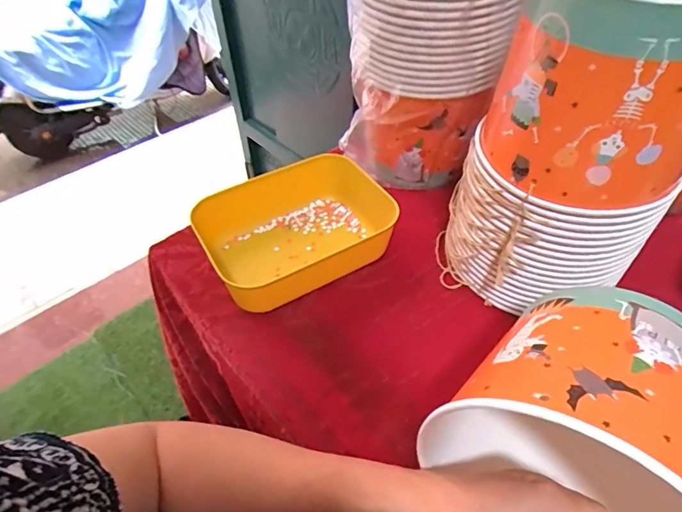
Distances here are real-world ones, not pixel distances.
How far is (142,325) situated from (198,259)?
1.132m

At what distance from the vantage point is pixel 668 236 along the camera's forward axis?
49.2 cm

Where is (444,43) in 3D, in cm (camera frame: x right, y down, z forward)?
(9.3, -19.3, 41.2)

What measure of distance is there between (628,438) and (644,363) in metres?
0.055

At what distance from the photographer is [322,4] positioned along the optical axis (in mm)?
897

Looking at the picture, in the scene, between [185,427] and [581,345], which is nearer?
[581,345]

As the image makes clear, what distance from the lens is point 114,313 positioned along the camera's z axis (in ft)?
5.191

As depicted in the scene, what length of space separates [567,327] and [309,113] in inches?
38.21

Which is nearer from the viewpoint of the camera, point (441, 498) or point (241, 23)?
point (441, 498)

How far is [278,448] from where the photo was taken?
31.9 centimetres

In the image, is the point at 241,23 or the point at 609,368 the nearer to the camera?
the point at 609,368

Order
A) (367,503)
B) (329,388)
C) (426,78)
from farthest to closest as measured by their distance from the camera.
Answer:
1. (426,78)
2. (329,388)
3. (367,503)

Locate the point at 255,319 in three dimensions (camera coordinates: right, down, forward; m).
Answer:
(-0.083, 0.061, 0.428)

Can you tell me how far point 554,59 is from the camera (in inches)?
11.44

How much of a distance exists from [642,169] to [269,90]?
3.698 ft

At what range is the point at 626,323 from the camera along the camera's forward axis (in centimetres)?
26.5

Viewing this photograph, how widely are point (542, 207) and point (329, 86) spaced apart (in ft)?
2.609

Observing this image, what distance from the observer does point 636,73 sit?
0.267m

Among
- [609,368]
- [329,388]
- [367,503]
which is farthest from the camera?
[329,388]

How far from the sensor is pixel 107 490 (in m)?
0.268

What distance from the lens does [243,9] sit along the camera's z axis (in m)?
1.074

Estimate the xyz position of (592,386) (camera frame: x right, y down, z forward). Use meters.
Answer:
(0.125, 0.065, 0.224)

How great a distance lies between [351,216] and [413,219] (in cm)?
7.3
